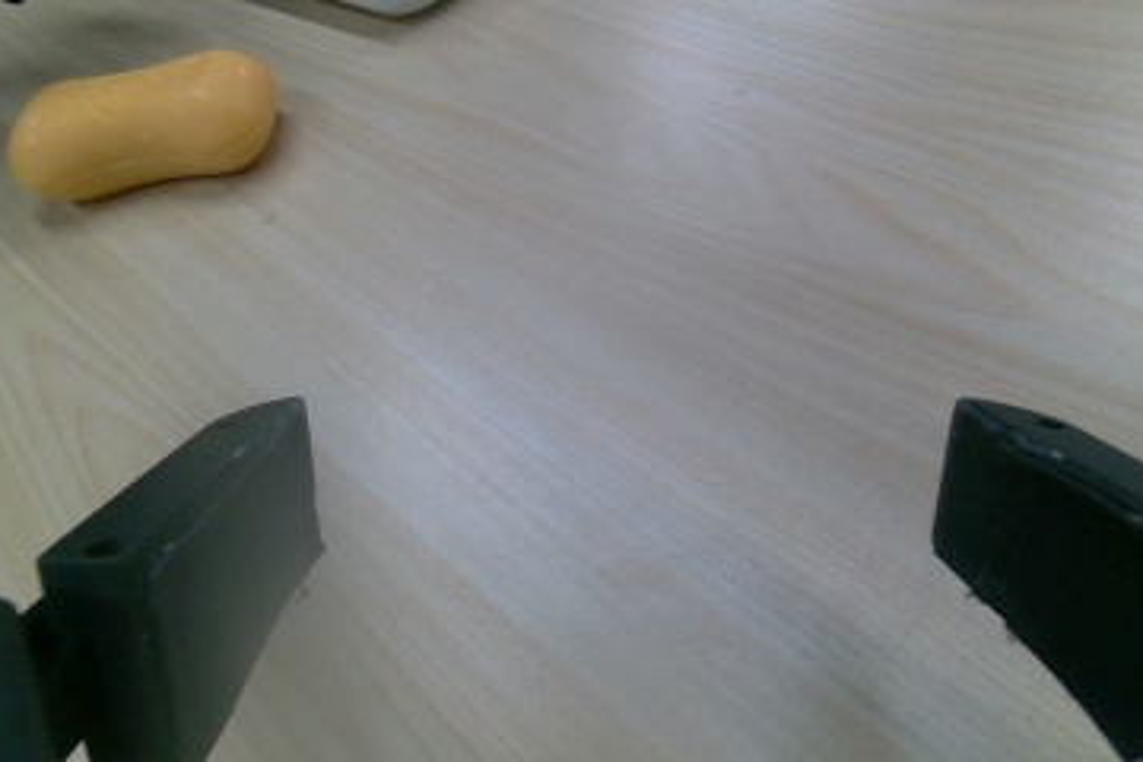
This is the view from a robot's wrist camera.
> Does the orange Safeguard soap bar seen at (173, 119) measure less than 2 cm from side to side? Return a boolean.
False
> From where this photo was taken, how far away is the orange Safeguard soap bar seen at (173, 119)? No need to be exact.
About 23 cm.
